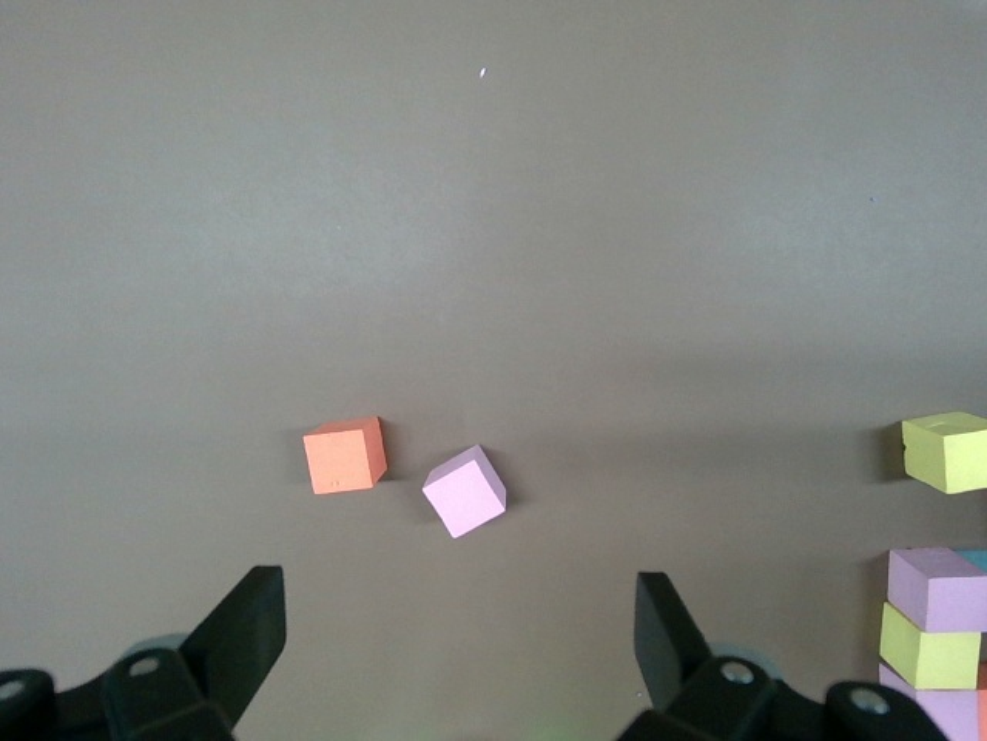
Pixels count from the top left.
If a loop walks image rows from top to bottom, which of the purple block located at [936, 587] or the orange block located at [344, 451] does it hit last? the purple block
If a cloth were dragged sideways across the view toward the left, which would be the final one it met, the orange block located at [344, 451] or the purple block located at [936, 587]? the orange block
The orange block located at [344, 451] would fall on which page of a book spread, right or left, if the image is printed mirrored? right
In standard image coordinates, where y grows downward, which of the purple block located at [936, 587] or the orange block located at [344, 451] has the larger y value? the purple block
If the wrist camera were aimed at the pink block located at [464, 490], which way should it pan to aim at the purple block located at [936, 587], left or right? right
